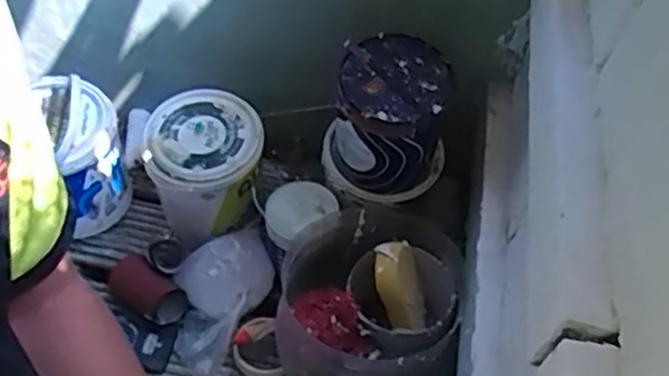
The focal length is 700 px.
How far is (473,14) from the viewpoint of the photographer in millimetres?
991

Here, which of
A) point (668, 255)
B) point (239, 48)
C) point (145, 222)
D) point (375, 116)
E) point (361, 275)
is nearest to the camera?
point (668, 255)

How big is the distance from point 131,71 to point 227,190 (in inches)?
11.44

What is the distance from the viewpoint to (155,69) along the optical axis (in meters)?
1.132

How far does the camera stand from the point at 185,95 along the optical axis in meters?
1.059

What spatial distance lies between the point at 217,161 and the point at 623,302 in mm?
643

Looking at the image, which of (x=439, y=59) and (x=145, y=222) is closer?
(x=439, y=59)

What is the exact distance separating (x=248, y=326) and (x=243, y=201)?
0.193 meters

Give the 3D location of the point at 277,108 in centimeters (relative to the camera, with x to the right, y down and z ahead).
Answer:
(-8.8, -12.3, 107.9)

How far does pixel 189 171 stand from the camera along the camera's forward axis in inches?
39.11

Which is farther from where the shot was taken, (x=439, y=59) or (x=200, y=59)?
(x=200, y=59)

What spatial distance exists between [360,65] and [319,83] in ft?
0.516

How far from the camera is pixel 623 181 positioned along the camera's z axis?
0.556 meters

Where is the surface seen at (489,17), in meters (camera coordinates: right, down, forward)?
(0.219, -0.239, 0.981)

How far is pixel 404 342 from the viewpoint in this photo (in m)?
0.864

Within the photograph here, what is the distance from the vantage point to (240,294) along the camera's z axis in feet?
3.302

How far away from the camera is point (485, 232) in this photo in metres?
0.898

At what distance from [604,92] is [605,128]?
1.51 inches

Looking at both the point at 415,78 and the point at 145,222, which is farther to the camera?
the point at 145,222

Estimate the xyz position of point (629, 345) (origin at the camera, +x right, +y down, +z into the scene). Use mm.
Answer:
(200, 107, 474)

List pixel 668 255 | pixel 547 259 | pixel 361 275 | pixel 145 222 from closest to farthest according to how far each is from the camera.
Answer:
pixel 668 255, pixel 547 259, pixel 361 275, pixel 145 222

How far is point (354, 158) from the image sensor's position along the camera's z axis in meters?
0.959

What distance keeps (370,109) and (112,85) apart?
531 mm
